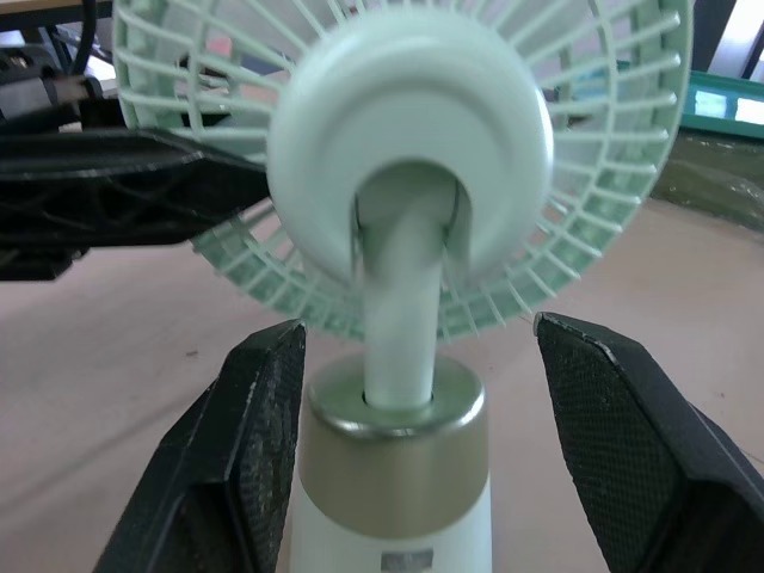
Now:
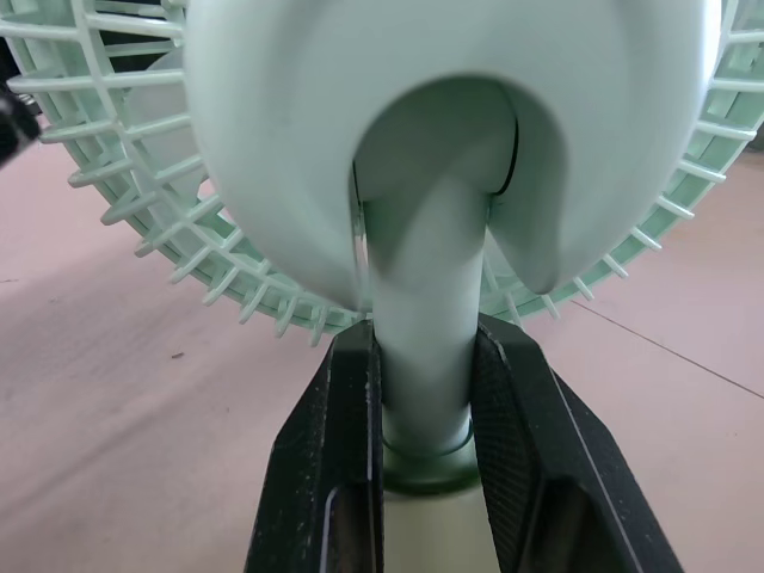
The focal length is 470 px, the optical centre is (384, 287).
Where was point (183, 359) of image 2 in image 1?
[196, 357]
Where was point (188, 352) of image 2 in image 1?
[201, 351]
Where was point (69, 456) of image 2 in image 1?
[92, 435]
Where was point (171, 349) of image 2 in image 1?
[186, 347]
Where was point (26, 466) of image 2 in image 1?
[53, 441]
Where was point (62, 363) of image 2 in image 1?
[86, 354]
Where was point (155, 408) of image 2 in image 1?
[171, 399]
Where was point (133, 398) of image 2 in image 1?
[150, 388]
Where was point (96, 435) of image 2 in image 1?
[116, 418]
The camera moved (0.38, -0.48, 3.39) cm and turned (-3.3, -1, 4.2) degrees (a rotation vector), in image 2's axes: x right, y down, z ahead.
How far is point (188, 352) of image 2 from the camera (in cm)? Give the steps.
Match in image 1: (201, 351)
Lens distortion: small
Corrected for the turn = (201, 351) rotated by (3.3, 1, -4.2) degrees = (216, 336)
Shift in x = 216 - 188 = 28 px
Pixels from centre = 216 - 384 = -168 px
Depth = (focal length × move right - pixels from centre × move ahead) / shift = (470 × 0.38 - (-168) × 3.39) / 28 = (178.6 - (-569.52)) / 28 = 748.12 / 28 = 26.7 cm
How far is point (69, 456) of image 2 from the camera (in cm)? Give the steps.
Match in image 1: (92, 435)
Lens distortion: small
Corrected for the turn = (92, 435) rotated by (3.3, 1, -4.2) degrees = (118, 424)
Shift in x = 118 - 69 = 49 px
Pixels from centre = 118 - 384 = -266 px
Depth = (focal length × move right - pixels from centre × move ahead) / shift = (470 × 0.38 - (-266) × 3.39) / 49 = (178.6 - (-901.74)) / 49 = 1080.34 / 49 = 22.0 cm
